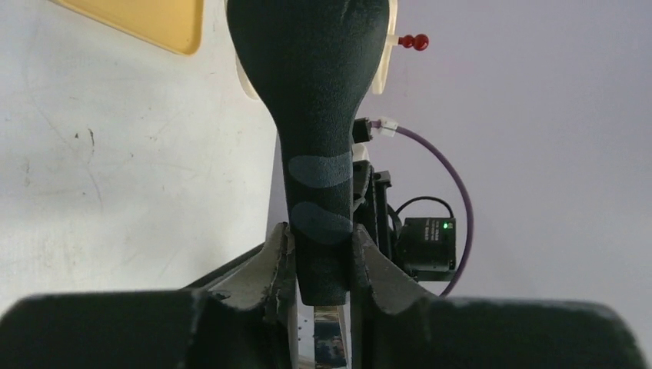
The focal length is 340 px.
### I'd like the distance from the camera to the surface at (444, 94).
30.2 in

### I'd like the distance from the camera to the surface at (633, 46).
26.7 in

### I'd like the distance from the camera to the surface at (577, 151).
28.5 in

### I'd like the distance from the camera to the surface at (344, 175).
4.5 in

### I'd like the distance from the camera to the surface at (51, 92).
11.8 in

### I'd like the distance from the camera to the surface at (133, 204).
16.2 in

